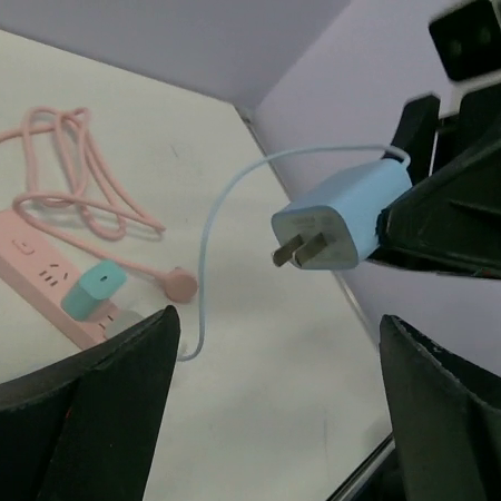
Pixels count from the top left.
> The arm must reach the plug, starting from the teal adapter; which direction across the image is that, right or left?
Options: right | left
right
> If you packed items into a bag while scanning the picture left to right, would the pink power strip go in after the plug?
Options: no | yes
no
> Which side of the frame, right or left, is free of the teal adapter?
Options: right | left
right
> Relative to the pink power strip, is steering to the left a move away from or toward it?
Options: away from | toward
toward
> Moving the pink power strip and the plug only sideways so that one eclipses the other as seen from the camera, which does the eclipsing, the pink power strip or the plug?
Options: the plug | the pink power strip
the plug
